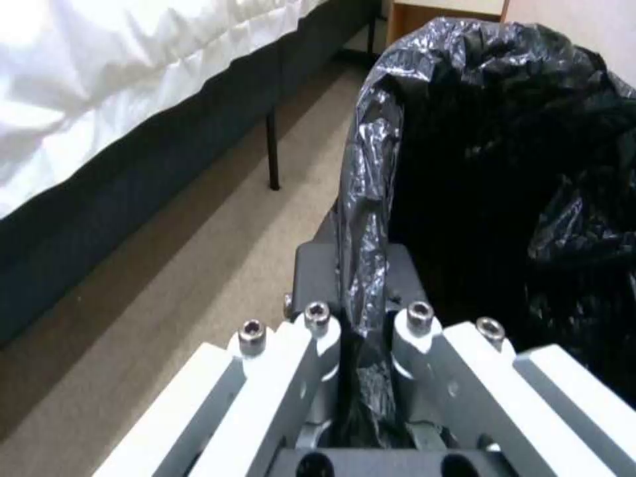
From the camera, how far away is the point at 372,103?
4.82 inches

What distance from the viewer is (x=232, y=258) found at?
72.7cm

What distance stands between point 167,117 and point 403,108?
425 millimetres

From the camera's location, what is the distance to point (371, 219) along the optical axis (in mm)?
107

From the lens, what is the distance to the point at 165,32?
15.19 inches

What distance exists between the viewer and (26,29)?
27.2 centimetres

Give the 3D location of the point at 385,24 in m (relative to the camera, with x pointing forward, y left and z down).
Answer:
(1.584, -0.333, -0.783)

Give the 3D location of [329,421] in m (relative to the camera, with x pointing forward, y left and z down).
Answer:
(0.097, -0.004, 0.042)

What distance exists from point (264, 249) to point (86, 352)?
1.188ft

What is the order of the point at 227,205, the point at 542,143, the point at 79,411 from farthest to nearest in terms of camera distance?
the point at 227,205
the point at 79,411
the point at 542,143

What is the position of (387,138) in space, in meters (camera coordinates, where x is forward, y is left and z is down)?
(0.118, -0.026, -0.027)

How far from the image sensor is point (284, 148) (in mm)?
1064

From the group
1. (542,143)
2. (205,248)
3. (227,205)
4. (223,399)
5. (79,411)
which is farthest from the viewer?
(227,205)

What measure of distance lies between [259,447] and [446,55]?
130 mm

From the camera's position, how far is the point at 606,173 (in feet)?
0.562

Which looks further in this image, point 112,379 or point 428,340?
point 112,379

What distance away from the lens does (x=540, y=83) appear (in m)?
0.149

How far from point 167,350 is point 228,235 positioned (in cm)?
26.1

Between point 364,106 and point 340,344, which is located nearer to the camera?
point 340,344

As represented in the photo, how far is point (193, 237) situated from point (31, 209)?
0.443 metres

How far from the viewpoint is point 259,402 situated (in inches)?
2.72

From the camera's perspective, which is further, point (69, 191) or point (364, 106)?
point (69, 191)
